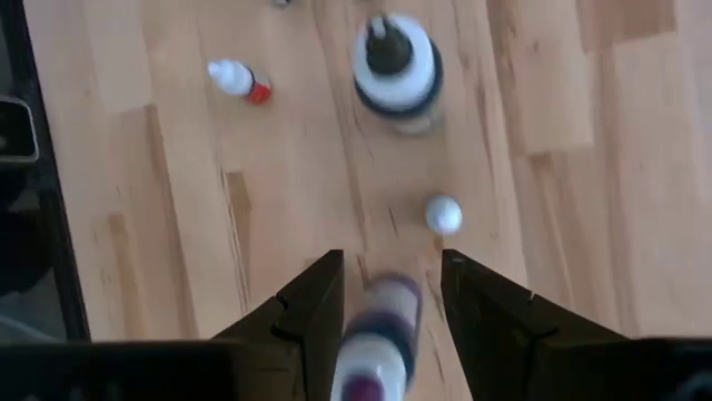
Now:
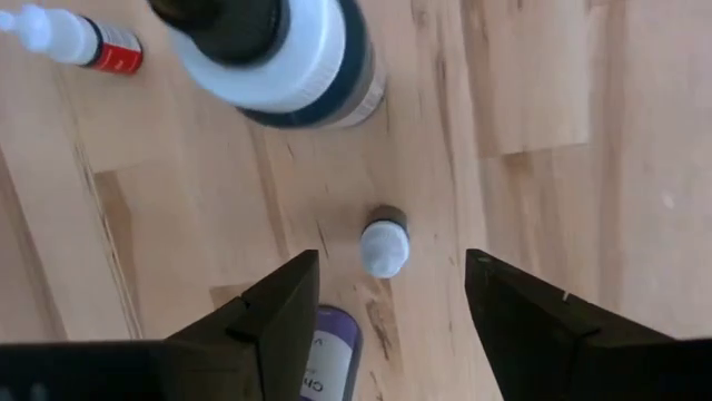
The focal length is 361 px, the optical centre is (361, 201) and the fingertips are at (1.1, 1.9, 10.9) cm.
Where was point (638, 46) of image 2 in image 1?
[624, 78]
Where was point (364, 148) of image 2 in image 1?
[426, 152]
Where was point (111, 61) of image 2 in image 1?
[256, 94]
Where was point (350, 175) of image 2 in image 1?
[414, 172]
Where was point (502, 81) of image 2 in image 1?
[525, 102]
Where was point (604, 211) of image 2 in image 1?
[610, 197]
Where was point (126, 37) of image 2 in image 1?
[264, 78]
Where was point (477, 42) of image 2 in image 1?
[507, 76]
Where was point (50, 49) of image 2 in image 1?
[230, 85]
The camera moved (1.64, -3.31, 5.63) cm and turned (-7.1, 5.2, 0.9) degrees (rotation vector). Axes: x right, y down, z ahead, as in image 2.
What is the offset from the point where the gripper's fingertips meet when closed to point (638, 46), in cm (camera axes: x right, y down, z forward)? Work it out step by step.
Match in image 1: (624, 78)
Lens distortion: small
Without the rotation = (624, 78) rotated by (7.1, -5.2, -0.9) degrees = (586, 31)
Disparity in x = 586 - 638 = -52 px
Pixels from centre = 586 - 361 = 225 px
Depth = (focal length * move right - pixels from centre * move ahead) / disparity = (361 * 1.64 - 225 * 5.63) / (-52) = (592.04 - 1266.75) / (-52) = -674.71 / (-52) = 13.0 cm
Right of the camera ≈ 10.1 cm
Down from the camera ≈ -5.7 cm
From the fingertips = (right, down, depth) - fingertips = (10.1, -5.7, 13.0) - (1.1, 1.9, 10.9) = (9.0, -7.6, 2.1) cm
Between the fingers? no
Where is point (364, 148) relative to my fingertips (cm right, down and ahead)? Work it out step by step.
Match in image 1: (426, 152)
Lens distortion: small
Without the rotation = (426, 152) rotated by (7.1, -5.2, -0.9) degrees = (393, 106)
Disparity in y = 106 - 148 = -42 px
Pixels from centre = 106 - 201 = -95 px
Depth = (focal length * move down - pixels from centre * move ahead) / disparity = (361 * (-3.31) - (-95) * 5.63) / (-42) = (-1194.91 - (-534.85)) / (-42) = -660.06 / (-42) = 15.7 cm
Right of the camera = (x - centre x) * depth / focal length = (364 - 361) * 15.7 / 361 = 0.1 cm
Down from the camera = (y - centre y) * depth / focal length = (148 - 201) * 15.7 / 361 = -2.3 cm
From the fingertips = (right, down, depth) - fingertips = (0.1, -2.3, 15.7) - (1.1, 1.9, 10.9) = (-1.0, -4.2, 4.8) cm
Between the fingers? no
